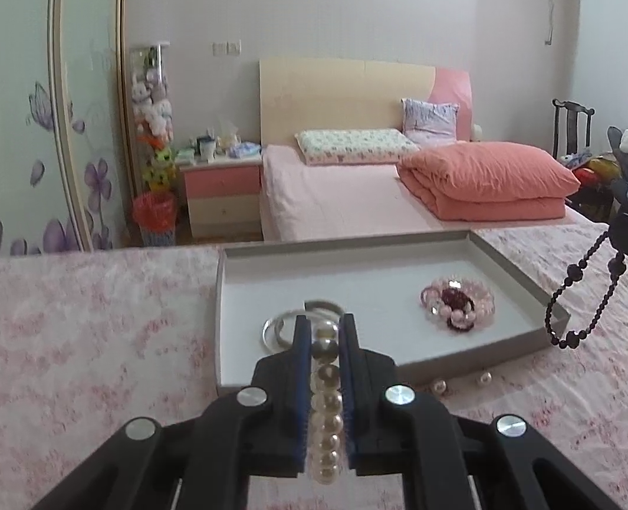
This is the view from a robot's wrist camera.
Query: How far away does the shallow grey tray at pixel [521, 287] sit from the point where this was shot? (in mm)
Result: ~362 millimeters
Query: For this image, is the point at [134, 471] less than 30 millimeters away from the camera? True or false?
Result: False
Query: Of the point at [308, 19] and the point at [364, 265], which sits deeper in the scene?
Result: The point at [308, 19]
Query: How far apart are the point at [364, 265] and the shallow grey tray at pixel [521, 287] in real space, point to point? (in mm)
Result: ~190 millimeters
Query: Which one is more in the foreground, the point at [28, 272] or the point at [262, 453]?
Result: The point at [262, 453]
Query: Determine whether the point at [178, 191] is located at a distance greater than 1000 millimeters from the camera. True or false?
Result: True
